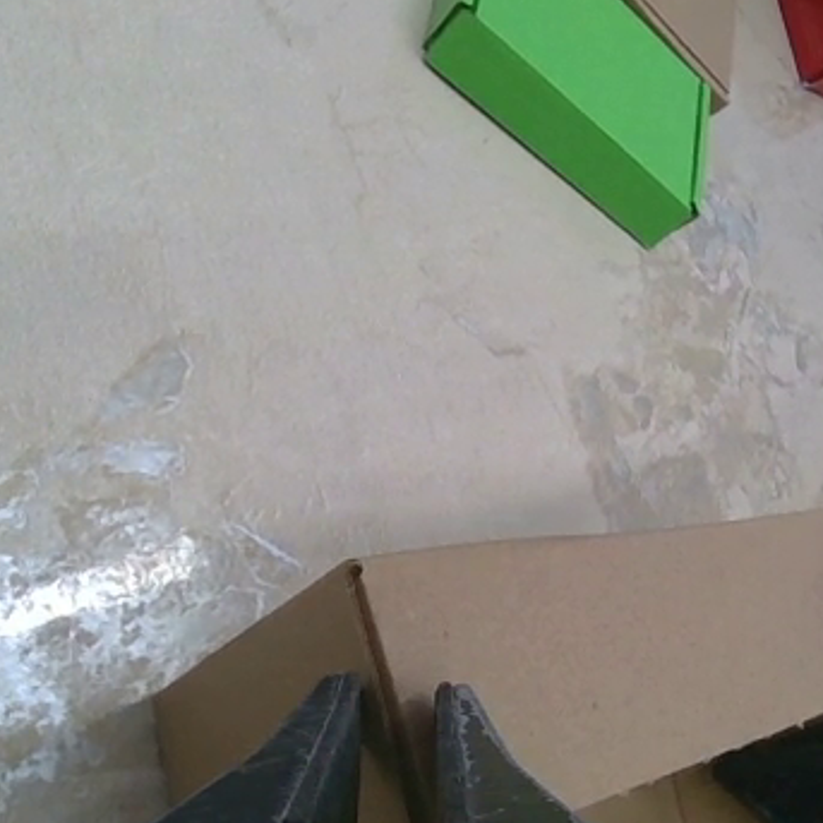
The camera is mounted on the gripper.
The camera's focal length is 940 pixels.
How far is the paper box @ (680, 3) from the end of the gripper fingers (m)? No need to be exact.
Answer:
0.40
